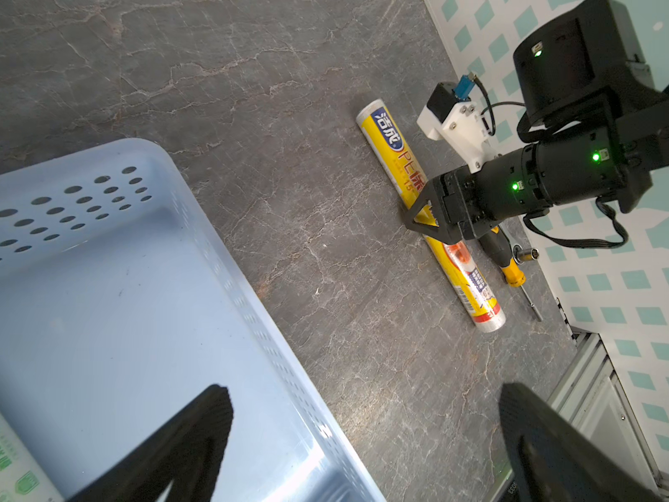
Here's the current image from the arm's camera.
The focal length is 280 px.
What's farther from the viewpoint: point (563, 178) or the lone yellow roll at (390, 143)?
lone yellow roll at (390, 143)
Give me the range from the camera to the yellow-handled screwdriver at (507, 265). Report lengths in centimeters. A rough figure will do. Just the number.
38
Say the depth of point (471, 114). Report lengths in centimeters. A rough figure will do. Just the number.
27
Measure the yellow-handled screwdriver at (507, 265) to the lone yellow roll at (390, 143), straight line. Report lengths in centimeters. A rough figure will do. Just the number.
23
please estimate depth for point (528, 206)
Report lengths in centimeters. A rough figure will do. Just the number.
23
Work out whether point (406, 119) or point (414, 442) is the more distant one.
point (406, 119)
Say the depth of point (665, 260). Report lengths in centimeters. A rough figure will do. Just the number.
36
what depth is point (76, 36) at
Report lengths in centimeters. A rough figure will do. Just the number.
26
